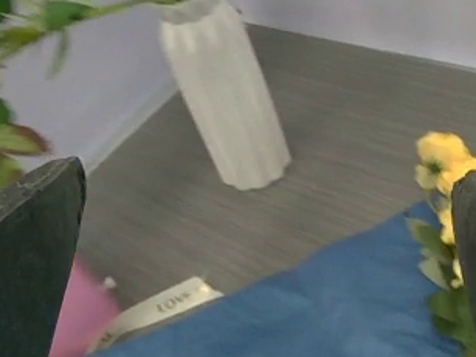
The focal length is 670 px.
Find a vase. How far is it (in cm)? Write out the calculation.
Pixel: (202, 28)
Edges: (186, 104), (262, 74)
Apparent size = sqrt((262 - 186)^2 + (104 - 74)^2) = 82 px
True size: about 8.1 cm
Distance = focal length * true size / apparent size = 670 * 8.1 / 82 = 66.2 cm
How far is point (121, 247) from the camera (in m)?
0.722
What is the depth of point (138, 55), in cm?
95.4
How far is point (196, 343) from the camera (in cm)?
59.1
